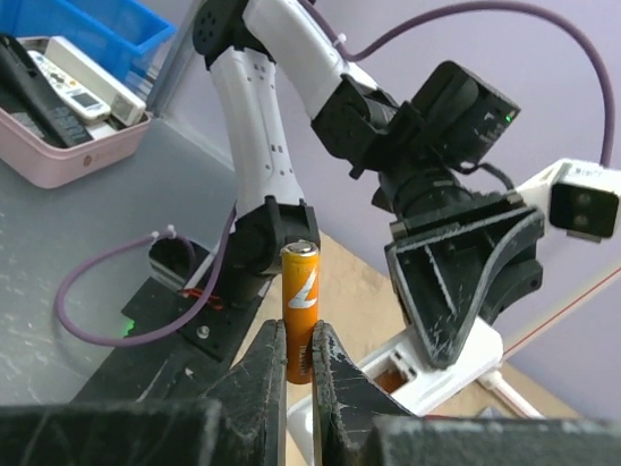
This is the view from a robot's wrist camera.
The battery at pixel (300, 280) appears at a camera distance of 13.4 centimeters.
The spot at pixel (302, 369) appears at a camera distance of 10.1 centimeters.
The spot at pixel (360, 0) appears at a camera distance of 69.1 centimeters.
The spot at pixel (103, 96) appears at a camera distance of 65.2 centimeters.
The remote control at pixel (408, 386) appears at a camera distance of 26.8 centimeters.
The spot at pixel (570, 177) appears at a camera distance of 32.2 centimeters.
